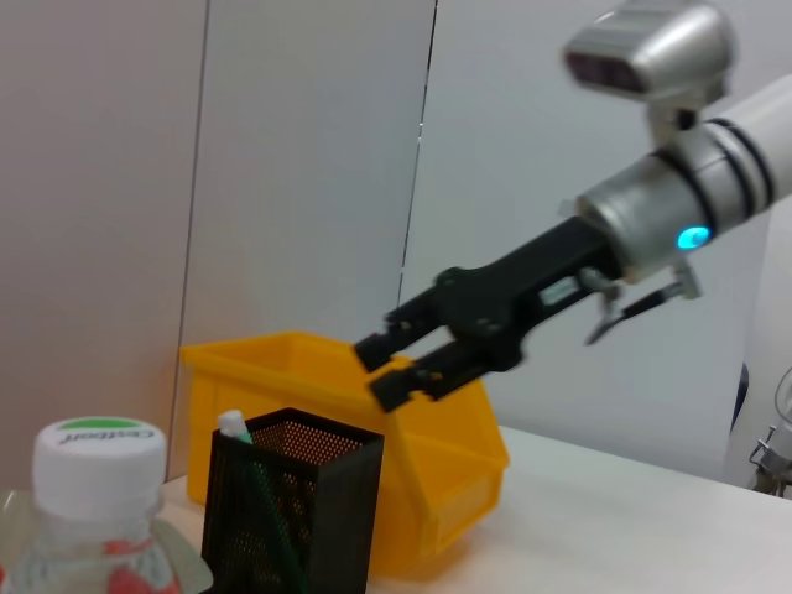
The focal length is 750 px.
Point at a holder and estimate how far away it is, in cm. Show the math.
Position in the image: (298, 507)
Opposite edges: (207, 497), (375, 512)
Size in pixels = sqrt((375 - 207)^2 + (512 - 497)^2) = 169 px
Real size ≈ 9.6 cm
Depth = focal length * real size / size in pixels = 750 * 9.6 / 169 = 42.6 cm
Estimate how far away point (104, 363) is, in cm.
52.3
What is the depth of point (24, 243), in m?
0.449
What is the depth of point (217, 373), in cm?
53.7
